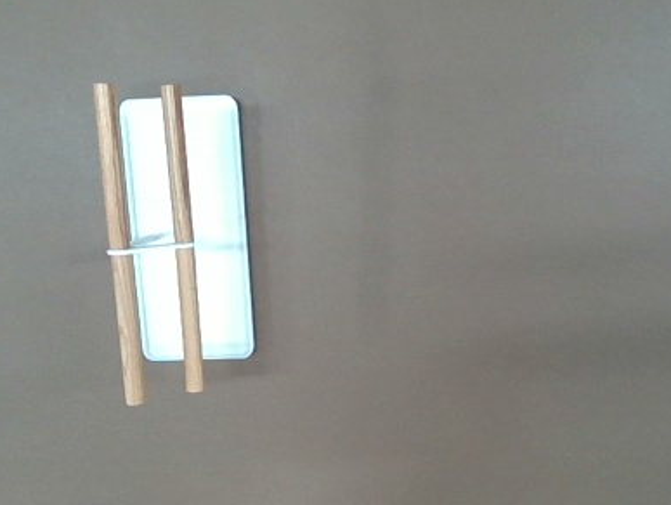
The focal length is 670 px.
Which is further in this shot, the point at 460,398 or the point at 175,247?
the point at 460,398

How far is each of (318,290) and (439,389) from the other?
150mm

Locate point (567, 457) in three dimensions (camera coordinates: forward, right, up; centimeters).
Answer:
(63.2, 22.7, -19.9)

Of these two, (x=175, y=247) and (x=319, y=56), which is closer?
(x=175, y=247)

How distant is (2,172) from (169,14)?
213 mm

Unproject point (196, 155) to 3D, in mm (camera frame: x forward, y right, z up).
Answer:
(622, -125, 87)

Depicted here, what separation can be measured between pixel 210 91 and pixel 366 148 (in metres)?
0.149

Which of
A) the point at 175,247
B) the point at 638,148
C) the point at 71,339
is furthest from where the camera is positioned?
the point at 71,339

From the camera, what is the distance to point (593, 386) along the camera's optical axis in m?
0.623

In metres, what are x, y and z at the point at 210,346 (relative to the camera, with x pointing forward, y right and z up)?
(0.638, -0.118, -0.090)

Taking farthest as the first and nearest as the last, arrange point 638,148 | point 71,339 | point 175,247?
point 71,339 → point 638,148 → point 175,247

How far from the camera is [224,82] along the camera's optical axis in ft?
2.029

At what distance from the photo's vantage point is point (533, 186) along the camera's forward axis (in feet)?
1.999

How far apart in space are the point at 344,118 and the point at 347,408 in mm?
271

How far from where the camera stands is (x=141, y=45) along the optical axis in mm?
620

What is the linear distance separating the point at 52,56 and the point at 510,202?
43.3cm

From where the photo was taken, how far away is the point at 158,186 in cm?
62.8

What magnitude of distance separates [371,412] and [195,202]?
258mm

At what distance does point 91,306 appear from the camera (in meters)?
0.647

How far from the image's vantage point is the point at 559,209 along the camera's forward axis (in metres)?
0.610

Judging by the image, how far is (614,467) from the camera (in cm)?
63.0

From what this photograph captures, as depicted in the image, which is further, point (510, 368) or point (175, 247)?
point (510, 368)

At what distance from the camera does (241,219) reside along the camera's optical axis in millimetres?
625
